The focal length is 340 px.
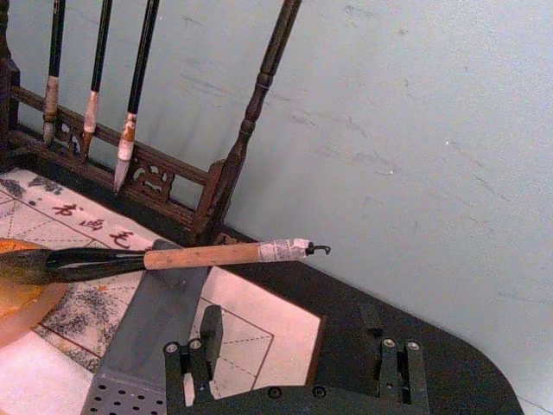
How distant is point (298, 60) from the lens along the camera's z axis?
1.211 feet

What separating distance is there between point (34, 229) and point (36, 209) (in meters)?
0.034

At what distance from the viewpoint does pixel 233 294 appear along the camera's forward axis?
34.7 centimetres

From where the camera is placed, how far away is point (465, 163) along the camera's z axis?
0.360 meters

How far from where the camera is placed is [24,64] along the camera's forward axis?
468 mm

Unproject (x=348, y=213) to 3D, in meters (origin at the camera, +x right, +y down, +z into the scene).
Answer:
(0.091, 0.006, 0.416)

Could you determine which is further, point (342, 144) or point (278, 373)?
point (342, 144)

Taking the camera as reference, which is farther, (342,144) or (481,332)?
(481,332)

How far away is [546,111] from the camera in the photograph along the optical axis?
323mm

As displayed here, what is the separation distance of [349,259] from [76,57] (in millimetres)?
445

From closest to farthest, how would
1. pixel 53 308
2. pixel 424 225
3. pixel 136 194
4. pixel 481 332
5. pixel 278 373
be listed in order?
pixel 53 308 → pixel 278 373 → pixel 136 194 → pixel 424 225 → pixel 481 332

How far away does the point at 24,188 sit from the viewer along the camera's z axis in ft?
1.222

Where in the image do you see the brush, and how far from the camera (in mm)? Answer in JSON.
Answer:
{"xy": [203, 256], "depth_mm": 231}

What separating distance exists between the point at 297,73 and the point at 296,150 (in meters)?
0.085

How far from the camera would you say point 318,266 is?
0.452 m

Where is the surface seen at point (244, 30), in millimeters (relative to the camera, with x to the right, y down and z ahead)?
(-33, -196, 374)

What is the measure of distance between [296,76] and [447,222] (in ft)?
0.778

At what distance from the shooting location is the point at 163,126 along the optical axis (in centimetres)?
44.4
